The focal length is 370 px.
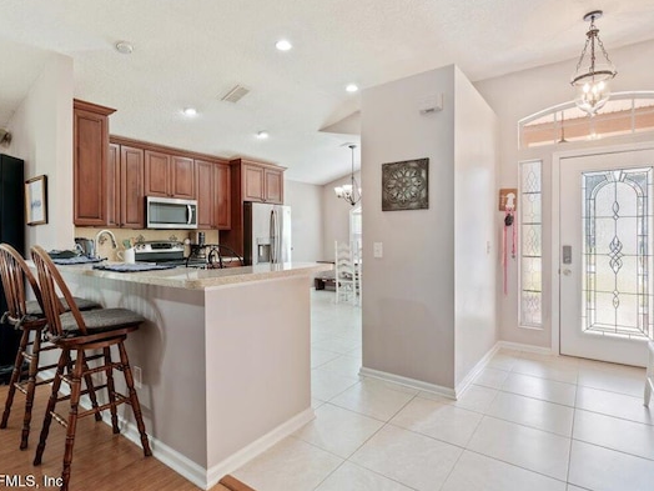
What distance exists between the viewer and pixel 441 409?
260cm

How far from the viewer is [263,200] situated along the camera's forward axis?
6.22 meters

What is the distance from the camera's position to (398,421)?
7.98 feet

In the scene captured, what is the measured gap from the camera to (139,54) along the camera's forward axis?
3.24 meters

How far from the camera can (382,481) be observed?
184 cm

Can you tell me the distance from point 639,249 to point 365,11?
3172 mm

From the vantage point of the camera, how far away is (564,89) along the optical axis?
3.58 meters

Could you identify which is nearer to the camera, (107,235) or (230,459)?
(230,459)

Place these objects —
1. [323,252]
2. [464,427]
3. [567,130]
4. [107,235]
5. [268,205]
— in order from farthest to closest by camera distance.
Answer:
[323,252], [268,205], [107,235], [567,130], [464,427]

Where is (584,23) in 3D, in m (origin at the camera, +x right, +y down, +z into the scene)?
(2.09, -1.81, 2.94)

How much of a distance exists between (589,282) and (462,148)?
1.99 metres

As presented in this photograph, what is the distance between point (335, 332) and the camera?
4.69 metres

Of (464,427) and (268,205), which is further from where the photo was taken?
(268,205)

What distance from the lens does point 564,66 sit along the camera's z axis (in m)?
3.55

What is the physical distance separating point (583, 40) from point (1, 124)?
6097 mm

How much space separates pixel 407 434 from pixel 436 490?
0.51 m

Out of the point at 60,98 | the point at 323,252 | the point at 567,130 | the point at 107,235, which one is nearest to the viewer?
the point at 60,98

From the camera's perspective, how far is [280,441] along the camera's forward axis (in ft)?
7.12

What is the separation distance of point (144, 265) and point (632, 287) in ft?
13.4

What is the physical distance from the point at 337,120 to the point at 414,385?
13.2 ft

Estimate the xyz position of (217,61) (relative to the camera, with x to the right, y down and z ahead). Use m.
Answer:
(-1.08, -1.81, 3.54)

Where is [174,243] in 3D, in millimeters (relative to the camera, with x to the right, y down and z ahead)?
(-2224, -40, 5284)

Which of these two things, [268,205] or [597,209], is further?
[268,205]
